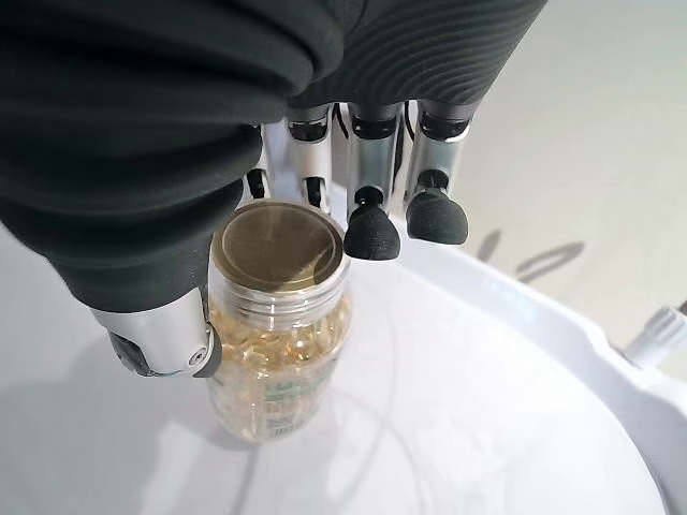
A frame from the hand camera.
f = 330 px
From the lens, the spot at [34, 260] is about 0.240 meters away.
